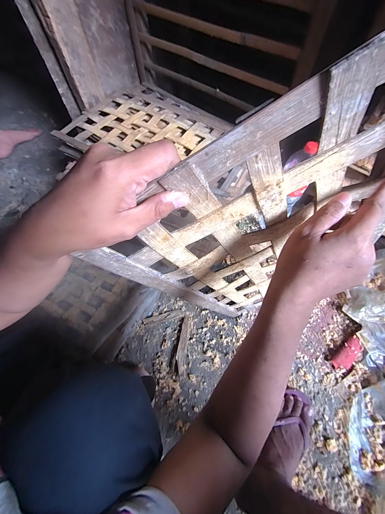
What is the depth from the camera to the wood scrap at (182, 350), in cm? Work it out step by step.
Opposite edges: (185, 312), (179, 379)
Real size across the line of sight ~ 19.5 cm
Apparent size = sqrt((185 - 179)**2 + (379 - 312)**2) = 67 px
Focal length ~ 200 px
Distance from the camera = focal length * real size / apparent size = 200 * 19.5 / 67 = 58.2 cm
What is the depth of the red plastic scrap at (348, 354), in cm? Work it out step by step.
Opposite edges: (359, 338), (334, 368)
Real size across the line of sight ~ 10.7 cm
Apparent size = sqrt((359 - 334)**2 + (368 - 338)**2) = 39 px
Distance from the camera = focal length * real size / apparent size = 200 * 10.7 / 39 = 54.9 cm
